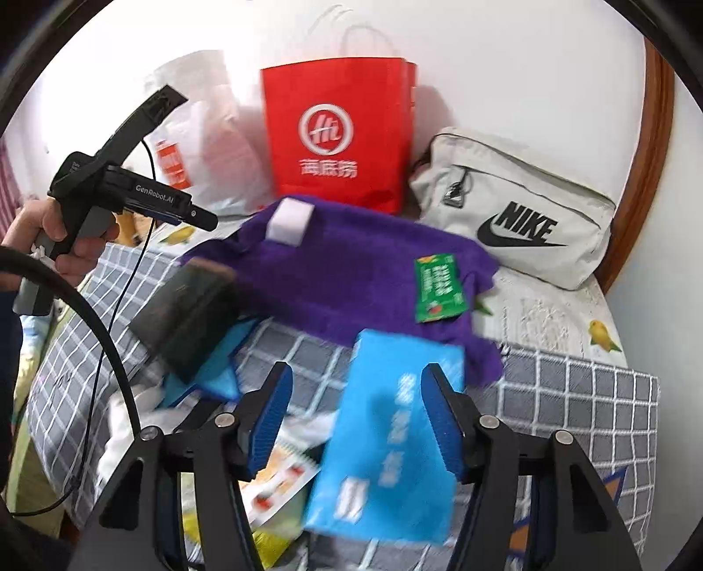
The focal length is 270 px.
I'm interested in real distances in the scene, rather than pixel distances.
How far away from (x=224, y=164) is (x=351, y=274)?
29.9cm

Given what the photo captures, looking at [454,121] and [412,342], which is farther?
[454,121]

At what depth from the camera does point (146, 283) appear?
0.33 metres

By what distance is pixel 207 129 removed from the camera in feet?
1.06

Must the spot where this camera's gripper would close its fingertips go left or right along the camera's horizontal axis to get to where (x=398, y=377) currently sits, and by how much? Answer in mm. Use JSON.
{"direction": "right", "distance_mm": 29}

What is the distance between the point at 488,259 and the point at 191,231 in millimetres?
516

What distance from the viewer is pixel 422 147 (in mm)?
441

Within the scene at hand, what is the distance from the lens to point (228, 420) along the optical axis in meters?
0.07

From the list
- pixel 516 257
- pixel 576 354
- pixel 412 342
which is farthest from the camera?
pixel 516 257

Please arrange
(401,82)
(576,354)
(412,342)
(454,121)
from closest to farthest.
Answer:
(412,342), (576,354), (401,82), (454,121)

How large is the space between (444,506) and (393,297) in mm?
231

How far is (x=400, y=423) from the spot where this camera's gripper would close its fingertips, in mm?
61

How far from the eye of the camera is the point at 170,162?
35.0 cm

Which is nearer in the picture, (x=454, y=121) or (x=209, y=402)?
(x=209, y=402)

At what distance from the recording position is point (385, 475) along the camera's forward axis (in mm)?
137

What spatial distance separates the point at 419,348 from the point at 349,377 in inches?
2.31

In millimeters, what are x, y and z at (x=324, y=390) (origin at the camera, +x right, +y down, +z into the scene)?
(-30, 85, 240)

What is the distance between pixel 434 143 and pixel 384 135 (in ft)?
0.27

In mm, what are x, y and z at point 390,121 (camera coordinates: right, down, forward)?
(48, -247, 318)

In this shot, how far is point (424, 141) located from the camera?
434mm

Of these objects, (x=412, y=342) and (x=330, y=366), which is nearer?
(x=412, y=342)

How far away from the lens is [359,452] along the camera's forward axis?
0.15 m

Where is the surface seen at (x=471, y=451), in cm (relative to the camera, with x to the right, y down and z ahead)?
(3.4, 4.5, 6.5)

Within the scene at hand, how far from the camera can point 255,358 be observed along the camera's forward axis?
0.851 feet

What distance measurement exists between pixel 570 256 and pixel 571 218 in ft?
0.19

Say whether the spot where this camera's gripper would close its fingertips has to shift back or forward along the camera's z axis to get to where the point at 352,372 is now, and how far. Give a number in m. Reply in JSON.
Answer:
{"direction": "forward", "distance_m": 0.064}

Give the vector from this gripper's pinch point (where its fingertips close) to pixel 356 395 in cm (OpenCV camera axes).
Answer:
(-0.2, 3.1, 5.0)
